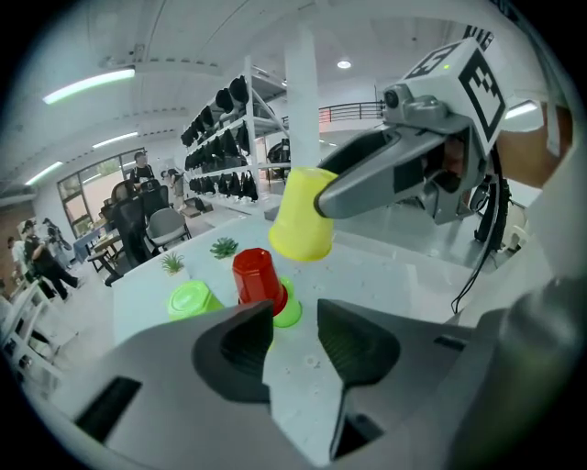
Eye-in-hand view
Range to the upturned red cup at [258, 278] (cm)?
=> ~14.2 centimetres
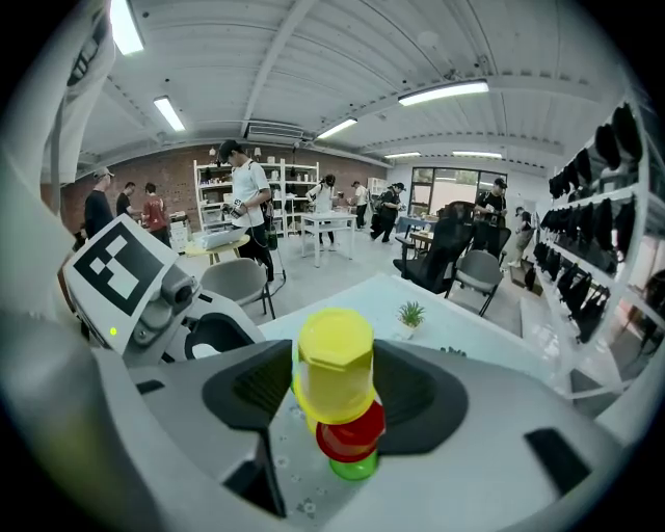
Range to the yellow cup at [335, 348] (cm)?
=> ~8.2 centimetres
